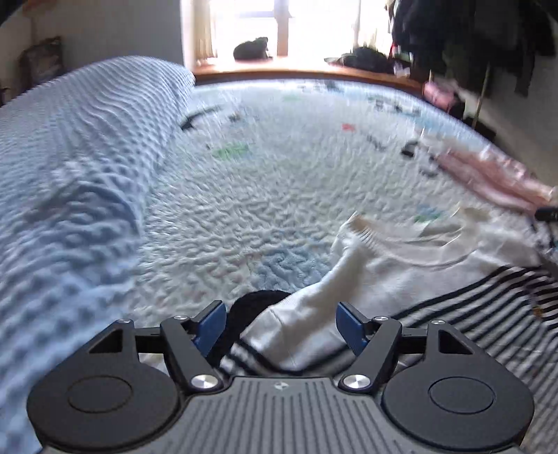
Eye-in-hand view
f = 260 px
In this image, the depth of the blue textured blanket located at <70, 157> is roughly 8.5 inches.
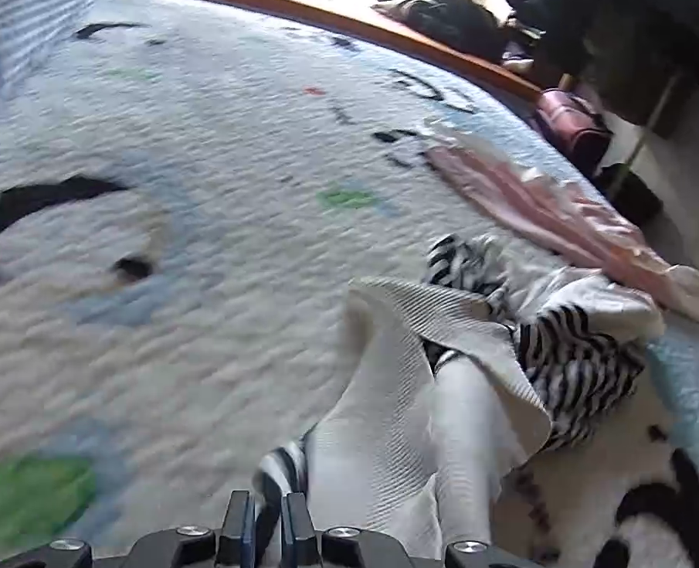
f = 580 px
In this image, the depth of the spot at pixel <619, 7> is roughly 51.9 inches.
